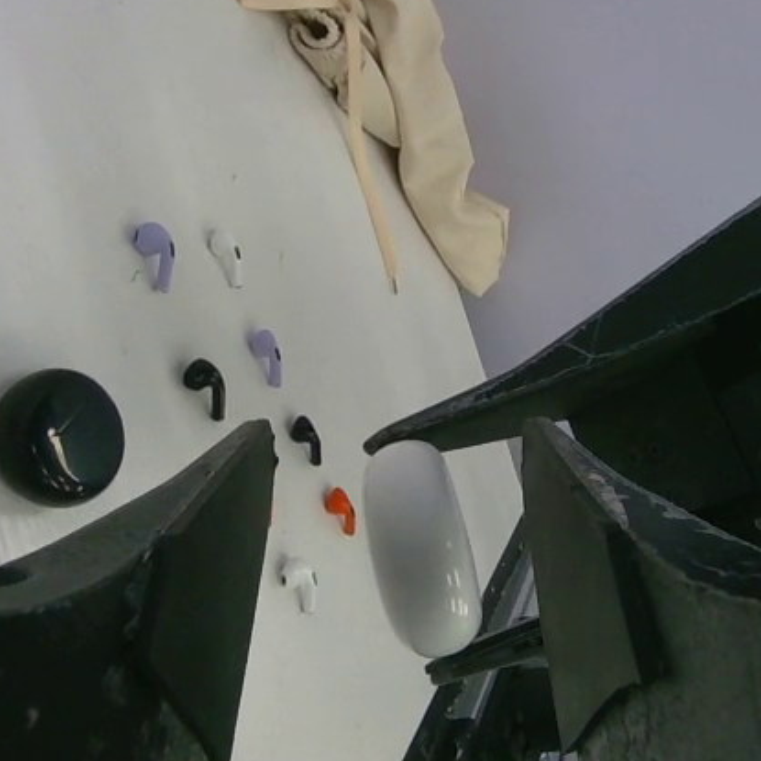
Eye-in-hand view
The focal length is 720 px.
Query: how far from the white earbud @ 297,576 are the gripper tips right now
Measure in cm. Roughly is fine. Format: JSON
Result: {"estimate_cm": 25}
